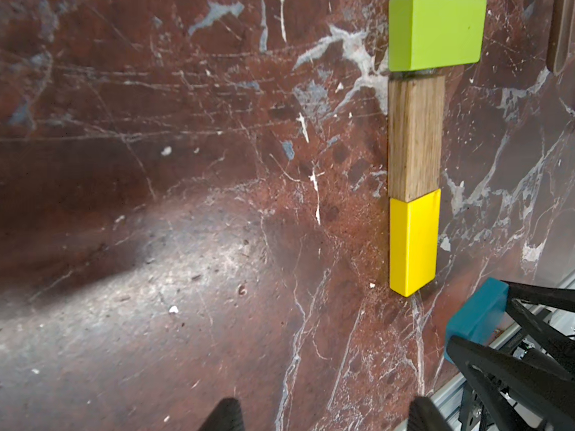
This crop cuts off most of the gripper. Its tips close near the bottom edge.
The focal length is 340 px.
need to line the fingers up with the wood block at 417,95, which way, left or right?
Right.
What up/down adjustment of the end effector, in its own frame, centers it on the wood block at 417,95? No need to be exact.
0.06 meters up.
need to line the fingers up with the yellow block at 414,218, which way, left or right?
Right.
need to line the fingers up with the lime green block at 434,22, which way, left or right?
Right.
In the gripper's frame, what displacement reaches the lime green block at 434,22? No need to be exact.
0.05 meters to the right; 0.09 meters up; 0.12 meters forward.
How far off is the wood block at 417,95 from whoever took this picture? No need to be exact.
0.17 meters.
